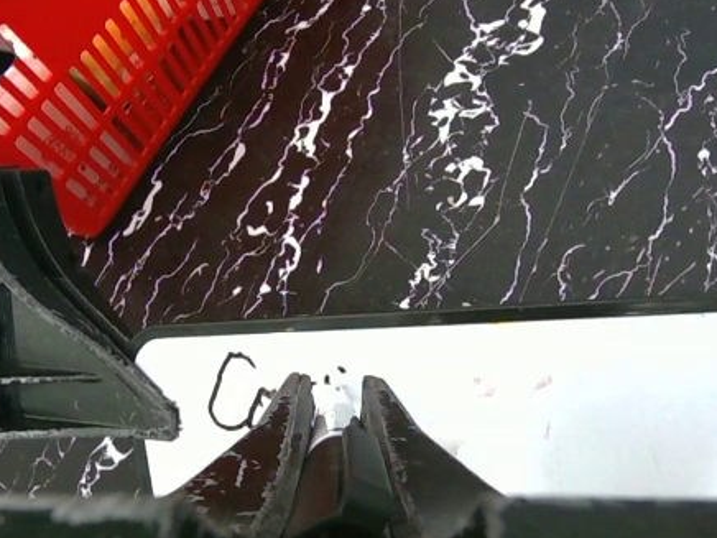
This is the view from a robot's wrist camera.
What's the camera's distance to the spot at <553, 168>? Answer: Maybe 15.9 in.
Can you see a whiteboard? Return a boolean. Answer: True
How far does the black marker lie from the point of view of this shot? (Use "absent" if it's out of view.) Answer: Close to 2.9 in.
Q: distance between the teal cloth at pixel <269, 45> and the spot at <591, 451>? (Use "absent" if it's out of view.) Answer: absent
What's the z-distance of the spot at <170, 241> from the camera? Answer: Roughly 18.7 in.
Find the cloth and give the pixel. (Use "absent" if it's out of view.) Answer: absent
